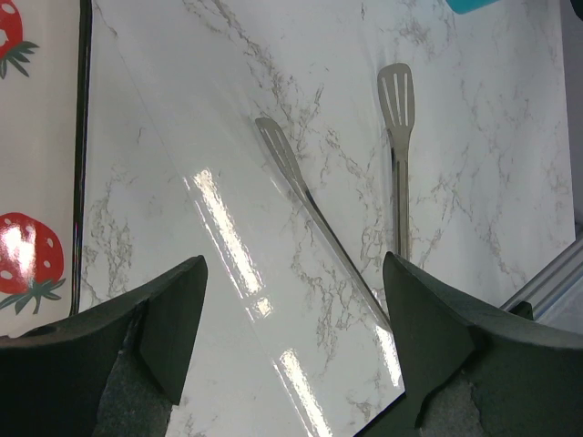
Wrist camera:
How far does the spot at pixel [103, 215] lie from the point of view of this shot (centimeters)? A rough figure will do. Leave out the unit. 24
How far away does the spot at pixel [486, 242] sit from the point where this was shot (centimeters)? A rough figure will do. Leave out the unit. 45
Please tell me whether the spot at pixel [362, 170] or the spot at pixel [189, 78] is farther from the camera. spot at pixel [362, 170]
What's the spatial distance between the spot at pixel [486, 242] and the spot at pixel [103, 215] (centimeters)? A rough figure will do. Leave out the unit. 43
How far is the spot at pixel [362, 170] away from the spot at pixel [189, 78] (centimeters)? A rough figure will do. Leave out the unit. 17
